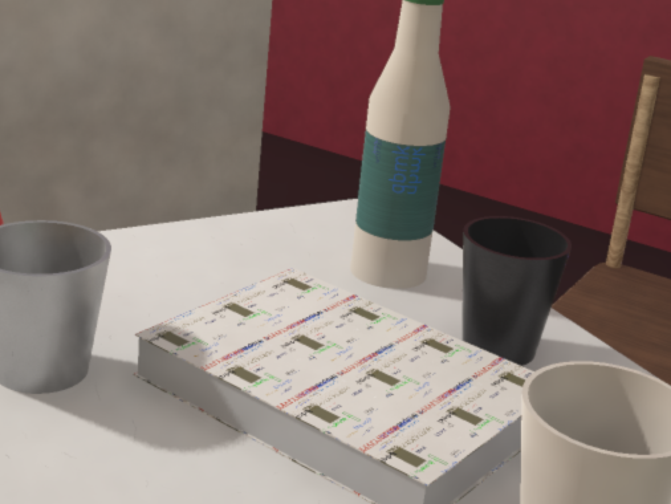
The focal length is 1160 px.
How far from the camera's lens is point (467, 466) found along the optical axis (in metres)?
0.639

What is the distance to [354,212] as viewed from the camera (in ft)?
3.329

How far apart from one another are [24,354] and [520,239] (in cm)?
33.9

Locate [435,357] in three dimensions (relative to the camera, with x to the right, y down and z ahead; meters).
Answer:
(0.063, 0.066, 0.727)

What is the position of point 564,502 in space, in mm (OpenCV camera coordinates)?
(110, 120, 554)

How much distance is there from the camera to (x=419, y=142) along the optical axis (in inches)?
32.85

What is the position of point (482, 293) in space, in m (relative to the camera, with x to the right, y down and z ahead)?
(0.097, 0.028, 0.764)

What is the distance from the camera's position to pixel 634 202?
2058mm

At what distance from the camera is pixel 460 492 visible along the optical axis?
2.111 ft

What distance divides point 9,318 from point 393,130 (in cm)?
30.4

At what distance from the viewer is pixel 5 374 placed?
698 mm

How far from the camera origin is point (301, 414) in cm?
65.2

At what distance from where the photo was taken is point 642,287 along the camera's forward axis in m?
2.038

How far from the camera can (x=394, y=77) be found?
828mm
